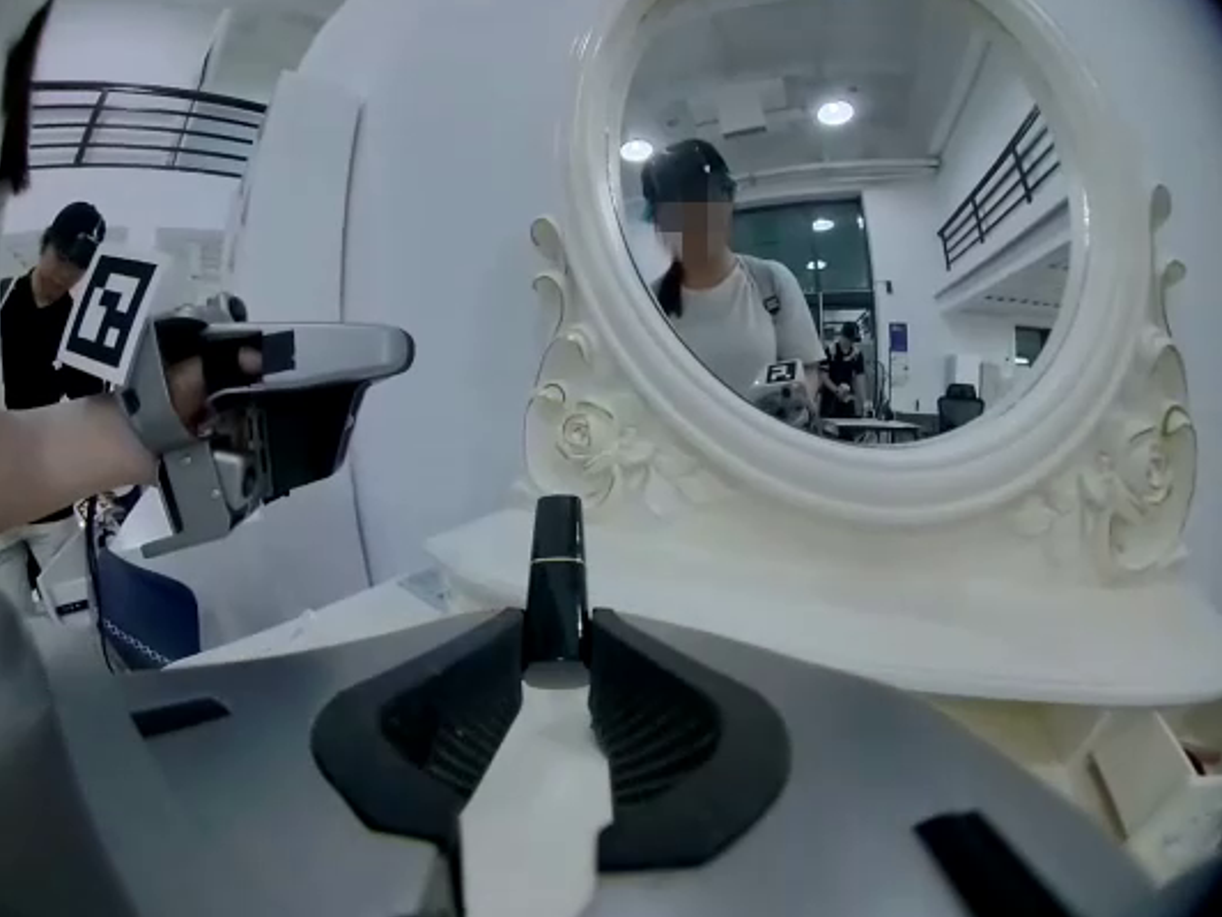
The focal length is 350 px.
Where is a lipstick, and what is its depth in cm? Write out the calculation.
Position in the image: (557, 564)
Edges: (557, 495), (557, 686)
Size in the image = 686 - 495 = 191 px
True size: about 6.7 cm
Distance = focal length * true size / size in the image = 350 * 6.7 / 191 = 12.3 cm
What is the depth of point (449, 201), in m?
0.48
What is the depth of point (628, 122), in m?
0.30
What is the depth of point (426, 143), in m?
0.51
